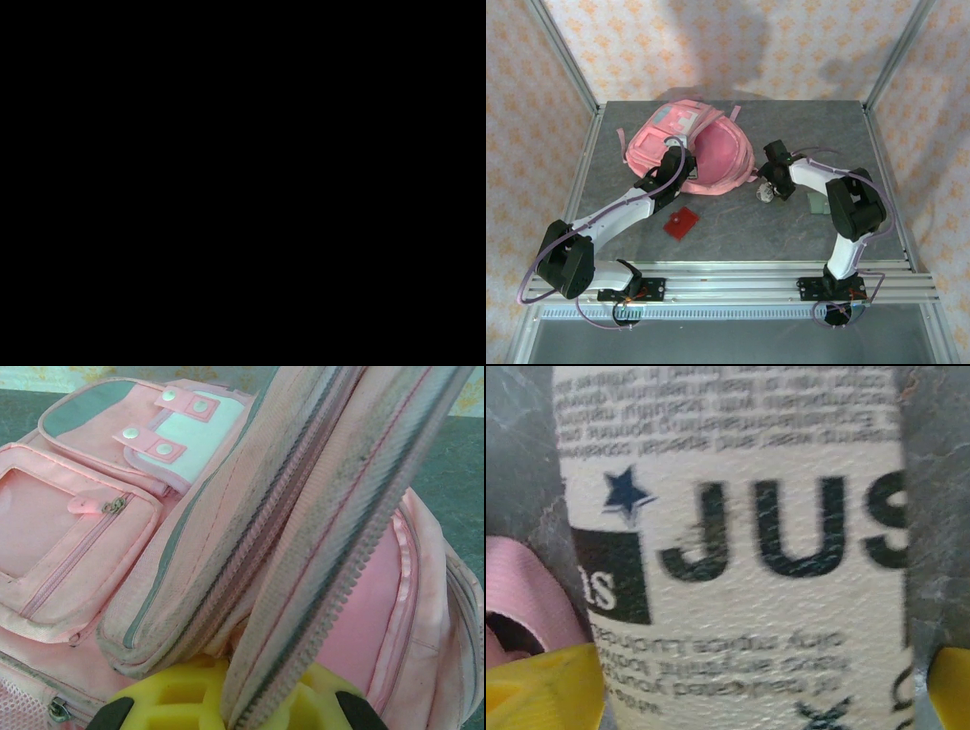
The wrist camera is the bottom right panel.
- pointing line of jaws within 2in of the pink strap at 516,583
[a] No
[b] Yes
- a
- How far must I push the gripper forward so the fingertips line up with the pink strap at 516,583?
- 1.9cm.
